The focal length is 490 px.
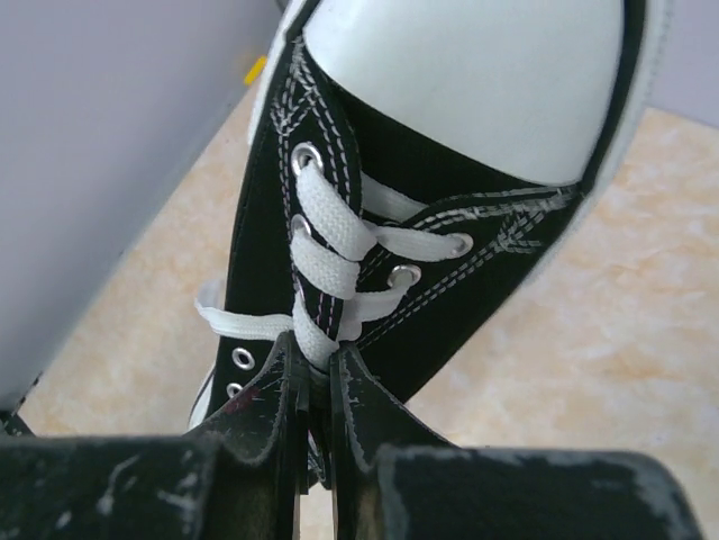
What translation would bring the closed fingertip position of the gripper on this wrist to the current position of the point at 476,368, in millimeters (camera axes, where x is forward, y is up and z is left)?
(332, -74, -126)

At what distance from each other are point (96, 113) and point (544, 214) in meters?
0.611

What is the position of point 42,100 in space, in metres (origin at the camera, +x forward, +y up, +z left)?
(0.517, 0.188, 0.353)

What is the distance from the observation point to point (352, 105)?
0.108 metres

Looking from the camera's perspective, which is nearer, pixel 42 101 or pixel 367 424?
pixel 367 424

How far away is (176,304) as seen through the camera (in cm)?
59.3

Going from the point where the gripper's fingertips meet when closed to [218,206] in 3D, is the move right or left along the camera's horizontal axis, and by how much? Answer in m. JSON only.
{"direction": "left", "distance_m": 0.171}

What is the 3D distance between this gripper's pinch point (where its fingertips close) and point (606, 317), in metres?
0.399

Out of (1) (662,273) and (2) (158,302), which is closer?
(1) (662,273)

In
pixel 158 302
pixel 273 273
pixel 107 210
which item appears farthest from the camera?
pixel 107 210

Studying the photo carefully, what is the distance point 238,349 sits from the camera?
153mm

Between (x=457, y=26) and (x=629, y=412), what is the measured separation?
435 millimetres

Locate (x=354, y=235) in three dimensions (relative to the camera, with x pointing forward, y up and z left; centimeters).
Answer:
(11.0, 0.8, 0.1)

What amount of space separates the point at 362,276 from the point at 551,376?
1.289 ft

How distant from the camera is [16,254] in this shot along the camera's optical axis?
0.576 m

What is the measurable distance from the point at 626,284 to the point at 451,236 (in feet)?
1.368

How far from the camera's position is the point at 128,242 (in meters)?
0.644

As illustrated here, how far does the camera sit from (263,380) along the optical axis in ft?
0.326

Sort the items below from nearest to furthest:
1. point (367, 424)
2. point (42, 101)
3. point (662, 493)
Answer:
1. point (662, 493)
2. point (367, 424)
3. point (42, 101)

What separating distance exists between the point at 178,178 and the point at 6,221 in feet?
0.699

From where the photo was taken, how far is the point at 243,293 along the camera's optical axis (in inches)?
5.58

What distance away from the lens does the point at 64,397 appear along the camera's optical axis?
1.957ft

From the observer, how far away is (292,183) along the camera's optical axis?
0.384ft

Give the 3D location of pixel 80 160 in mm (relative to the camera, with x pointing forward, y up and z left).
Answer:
(586, 137, 350)

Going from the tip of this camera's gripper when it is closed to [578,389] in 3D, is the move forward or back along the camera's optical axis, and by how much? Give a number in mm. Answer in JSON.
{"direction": "forward", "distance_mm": 304}

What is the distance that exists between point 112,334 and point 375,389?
1.984ft
